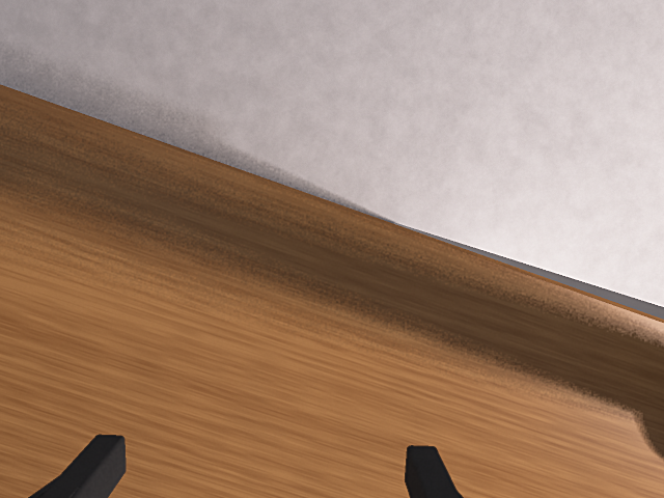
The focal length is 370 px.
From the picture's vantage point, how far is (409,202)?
115.3 centimetres

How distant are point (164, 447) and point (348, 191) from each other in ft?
3.214

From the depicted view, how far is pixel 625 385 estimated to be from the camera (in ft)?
0.741

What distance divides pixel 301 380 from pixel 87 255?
0.139m

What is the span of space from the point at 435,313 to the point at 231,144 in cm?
101.6

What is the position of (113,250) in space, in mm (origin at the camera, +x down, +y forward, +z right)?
(1, 197, -121)

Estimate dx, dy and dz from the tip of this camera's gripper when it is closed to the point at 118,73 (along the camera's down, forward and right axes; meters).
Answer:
(-0.570, 0.954, -0.610)

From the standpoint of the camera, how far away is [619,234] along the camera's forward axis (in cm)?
120.8

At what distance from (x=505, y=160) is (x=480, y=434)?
1093 millimetres

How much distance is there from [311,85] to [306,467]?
1061mm

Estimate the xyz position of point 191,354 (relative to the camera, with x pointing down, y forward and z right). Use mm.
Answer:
(60, 208, -81)

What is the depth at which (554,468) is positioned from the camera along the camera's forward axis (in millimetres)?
231

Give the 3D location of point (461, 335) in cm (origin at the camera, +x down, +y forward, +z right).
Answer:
(4.9, 21.6, 7.3)

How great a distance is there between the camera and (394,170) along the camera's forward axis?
113.6 cm

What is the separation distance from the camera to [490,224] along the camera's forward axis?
1.179 meters

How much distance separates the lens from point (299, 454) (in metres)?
0.221

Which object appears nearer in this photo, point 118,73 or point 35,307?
point 35,307

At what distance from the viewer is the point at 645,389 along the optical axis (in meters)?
0.227

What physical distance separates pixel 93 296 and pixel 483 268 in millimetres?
219

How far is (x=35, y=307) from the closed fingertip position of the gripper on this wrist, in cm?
18.5

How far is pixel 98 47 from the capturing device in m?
1.032
